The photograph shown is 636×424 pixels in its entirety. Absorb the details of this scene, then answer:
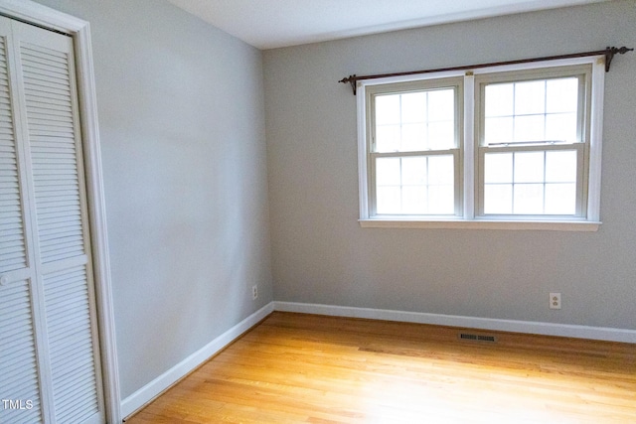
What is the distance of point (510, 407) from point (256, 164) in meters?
2.64

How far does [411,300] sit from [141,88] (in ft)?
8.65

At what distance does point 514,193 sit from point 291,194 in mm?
1898

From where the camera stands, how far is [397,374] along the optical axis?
2.58 meters

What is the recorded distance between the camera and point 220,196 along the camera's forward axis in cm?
309

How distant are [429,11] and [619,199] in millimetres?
1931

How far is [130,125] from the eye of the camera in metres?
2.26

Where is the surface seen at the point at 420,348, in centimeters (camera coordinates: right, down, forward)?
(77, 102, 296)

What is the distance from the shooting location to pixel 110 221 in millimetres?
2135

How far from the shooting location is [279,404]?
2.29 meters

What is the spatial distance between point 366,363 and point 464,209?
1.46 metres

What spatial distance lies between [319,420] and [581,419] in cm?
137

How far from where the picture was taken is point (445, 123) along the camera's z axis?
10.7ft

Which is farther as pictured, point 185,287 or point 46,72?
point 185,287

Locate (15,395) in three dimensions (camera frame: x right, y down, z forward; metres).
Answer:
(-1.31, 0.80, 1.71)

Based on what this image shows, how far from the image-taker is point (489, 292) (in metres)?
3.22

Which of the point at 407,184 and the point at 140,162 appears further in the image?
the point at 407,184

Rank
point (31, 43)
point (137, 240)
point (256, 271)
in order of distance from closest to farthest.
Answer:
1. point (31, 43)
2. point (137, 240)
3. point (256, 271)

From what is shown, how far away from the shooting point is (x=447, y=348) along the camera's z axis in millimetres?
2941

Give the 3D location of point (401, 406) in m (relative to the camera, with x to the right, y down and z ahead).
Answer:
(0.48, 1.11, 2.24)

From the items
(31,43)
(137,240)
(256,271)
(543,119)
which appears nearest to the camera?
(31,43)

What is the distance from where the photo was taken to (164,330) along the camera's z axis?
251 cm

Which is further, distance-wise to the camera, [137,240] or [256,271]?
[256,271]
